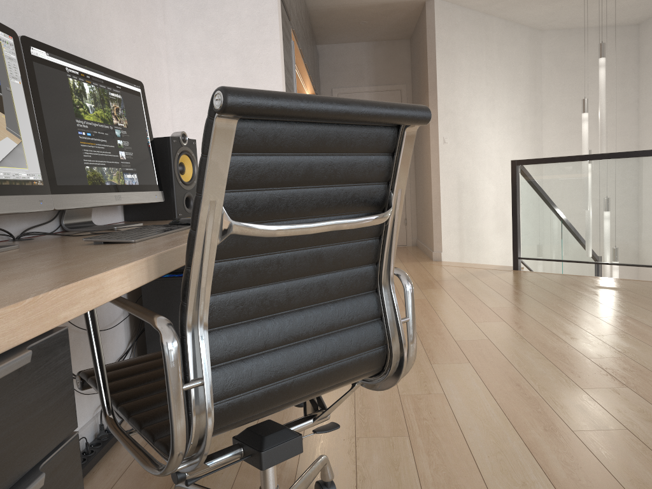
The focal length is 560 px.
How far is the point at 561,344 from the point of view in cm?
284

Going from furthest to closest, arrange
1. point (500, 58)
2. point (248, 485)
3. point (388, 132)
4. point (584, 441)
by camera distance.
point (500, 58)
point (584, 441)
point (248, 485)
point (388, 132)

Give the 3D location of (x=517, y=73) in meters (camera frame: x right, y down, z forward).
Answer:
(2.33, -2.08, 6.88)

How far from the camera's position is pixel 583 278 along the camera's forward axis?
460cm

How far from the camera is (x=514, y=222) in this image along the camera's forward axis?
514 cm

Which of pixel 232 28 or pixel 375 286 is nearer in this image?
pixel 375 286

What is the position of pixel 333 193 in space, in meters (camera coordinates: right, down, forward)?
(0.01, -0.09, 1.02)

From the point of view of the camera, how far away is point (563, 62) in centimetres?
727

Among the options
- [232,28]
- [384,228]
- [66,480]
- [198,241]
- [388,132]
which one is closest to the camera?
[66,480]

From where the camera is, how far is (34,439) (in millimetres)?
577

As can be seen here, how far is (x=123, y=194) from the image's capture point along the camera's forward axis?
6.19 ft

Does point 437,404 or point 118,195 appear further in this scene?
point 437,404

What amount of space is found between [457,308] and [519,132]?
3.98m

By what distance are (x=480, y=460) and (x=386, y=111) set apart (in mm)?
1209

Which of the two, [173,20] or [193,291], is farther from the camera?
[173,20]

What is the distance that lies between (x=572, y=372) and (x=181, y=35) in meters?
2.50

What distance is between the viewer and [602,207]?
180 inches

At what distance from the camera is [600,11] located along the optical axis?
653cm

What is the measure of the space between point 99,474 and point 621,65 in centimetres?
771

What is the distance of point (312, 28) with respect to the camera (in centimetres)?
662

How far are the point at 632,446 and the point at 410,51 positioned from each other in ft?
21.0

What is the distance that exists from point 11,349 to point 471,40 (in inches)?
252

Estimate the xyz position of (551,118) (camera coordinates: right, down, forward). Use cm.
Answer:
(293, -164, 735)
